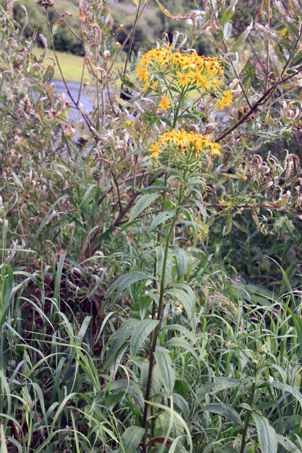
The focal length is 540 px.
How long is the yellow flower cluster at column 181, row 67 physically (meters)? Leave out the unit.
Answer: 0.170
